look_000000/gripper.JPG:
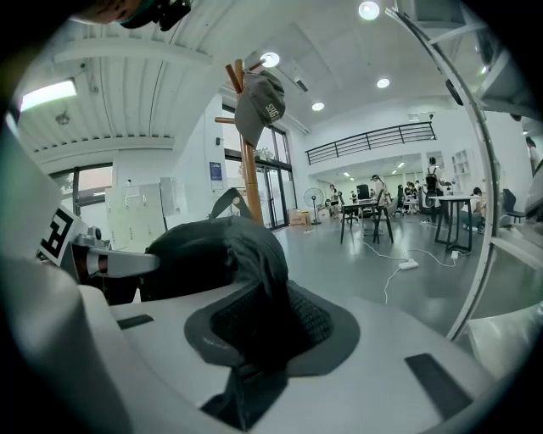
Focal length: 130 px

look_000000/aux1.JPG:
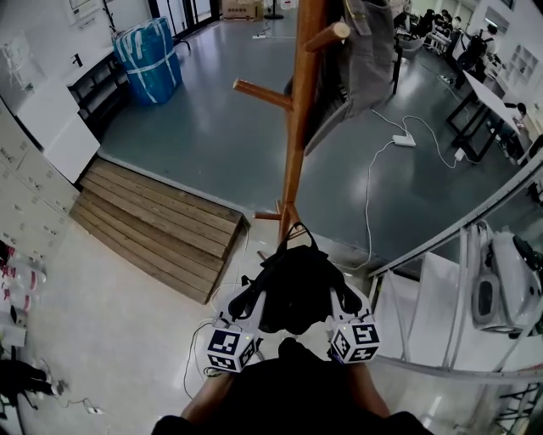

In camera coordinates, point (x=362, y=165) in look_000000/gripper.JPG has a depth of 4.5 m.
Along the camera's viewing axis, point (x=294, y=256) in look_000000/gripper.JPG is 2.2 m out.
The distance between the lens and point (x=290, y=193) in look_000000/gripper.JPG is 5.4 m.
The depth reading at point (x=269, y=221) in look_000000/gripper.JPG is 4.6 m.
